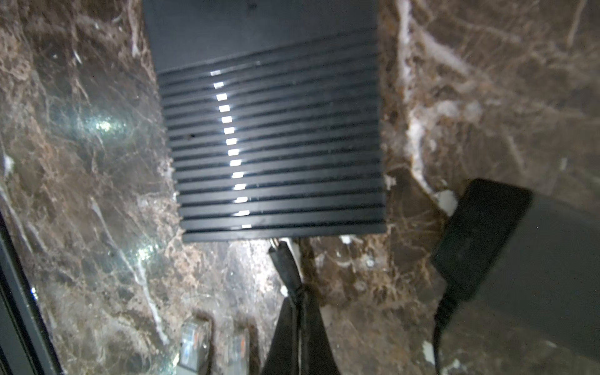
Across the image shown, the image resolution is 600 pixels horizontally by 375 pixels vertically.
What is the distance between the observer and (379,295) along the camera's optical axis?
0.299 feet

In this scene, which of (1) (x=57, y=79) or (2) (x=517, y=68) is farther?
(1) (x=57, y=79)

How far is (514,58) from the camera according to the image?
0.070m

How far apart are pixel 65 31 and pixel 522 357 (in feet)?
0.778

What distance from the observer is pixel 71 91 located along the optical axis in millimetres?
99

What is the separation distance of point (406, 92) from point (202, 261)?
0.112 m

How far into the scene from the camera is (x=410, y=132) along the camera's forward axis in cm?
7.9

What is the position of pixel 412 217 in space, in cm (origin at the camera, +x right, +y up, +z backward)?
(4.5, -1.2, -8.4)

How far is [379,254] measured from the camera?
88 millimetres

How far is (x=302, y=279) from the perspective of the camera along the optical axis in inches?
3.76

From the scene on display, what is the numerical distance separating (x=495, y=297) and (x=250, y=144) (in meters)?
0.082

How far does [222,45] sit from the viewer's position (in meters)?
0.061

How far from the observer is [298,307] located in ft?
0.283

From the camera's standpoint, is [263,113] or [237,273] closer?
[263,113]

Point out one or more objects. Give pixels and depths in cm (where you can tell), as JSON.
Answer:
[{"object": "switch", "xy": [269, 146], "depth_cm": 6.1}, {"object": "power adapter", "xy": [480, 240]}, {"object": "smooth marble table", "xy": [81, 194], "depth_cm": 10.8}, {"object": "black plug", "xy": [281, 259], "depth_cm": 8.4}]

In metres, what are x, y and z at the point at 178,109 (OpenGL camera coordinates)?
(-0.038, 0.022, -0.065)

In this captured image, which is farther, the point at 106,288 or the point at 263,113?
the point at 106,288

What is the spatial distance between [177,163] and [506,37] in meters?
0.115
